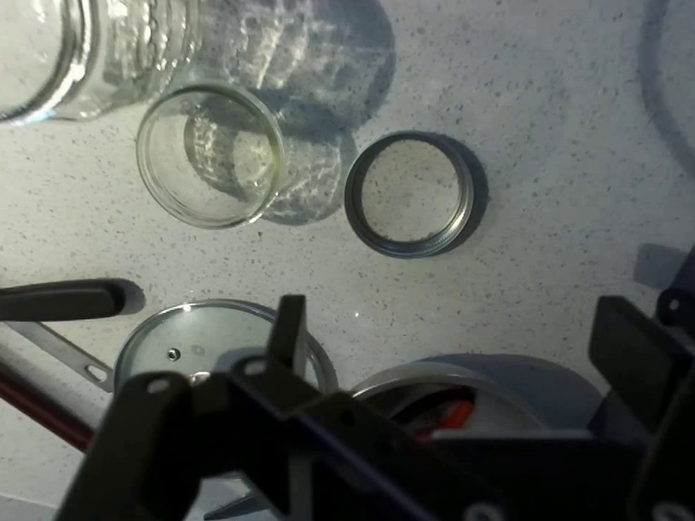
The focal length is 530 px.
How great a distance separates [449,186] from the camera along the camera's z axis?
0.377m

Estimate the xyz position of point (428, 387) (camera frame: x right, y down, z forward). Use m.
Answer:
(0.061, 0.096, 0.401)

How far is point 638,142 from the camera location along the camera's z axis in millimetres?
365

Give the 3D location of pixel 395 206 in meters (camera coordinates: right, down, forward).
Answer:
(0.035, -0.039, 0.383)

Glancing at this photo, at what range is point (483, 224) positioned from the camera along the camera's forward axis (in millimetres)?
388

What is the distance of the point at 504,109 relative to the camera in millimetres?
356

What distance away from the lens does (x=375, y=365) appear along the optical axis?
0.434 m

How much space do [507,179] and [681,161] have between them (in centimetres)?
12.0

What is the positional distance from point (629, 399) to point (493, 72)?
0.864 ft

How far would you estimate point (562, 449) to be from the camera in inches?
3.68

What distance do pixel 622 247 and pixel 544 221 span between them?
64mm

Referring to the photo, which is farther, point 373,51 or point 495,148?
point 495,148

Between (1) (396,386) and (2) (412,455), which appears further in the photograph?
(1) (396,386)

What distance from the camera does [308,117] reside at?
0.359 m

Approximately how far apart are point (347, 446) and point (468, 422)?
36.1 cm

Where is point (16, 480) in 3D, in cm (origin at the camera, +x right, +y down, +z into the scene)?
(-30.0, 20.0, 48.2)

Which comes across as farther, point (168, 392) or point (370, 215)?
point (370, 215)

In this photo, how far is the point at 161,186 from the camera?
14.42 inches

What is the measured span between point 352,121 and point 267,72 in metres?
0.064

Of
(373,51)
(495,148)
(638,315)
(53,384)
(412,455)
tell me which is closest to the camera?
(412,455)

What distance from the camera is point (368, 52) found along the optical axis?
0.343 metres

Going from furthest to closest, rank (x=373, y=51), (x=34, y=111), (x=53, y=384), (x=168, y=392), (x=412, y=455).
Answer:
1. (x=53, y=384)
2. (x=373, y=51)
3. (x=34, y=111)
4. (x=168, y=392)
5. (x=412, y=455)

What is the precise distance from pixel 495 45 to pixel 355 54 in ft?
0.296
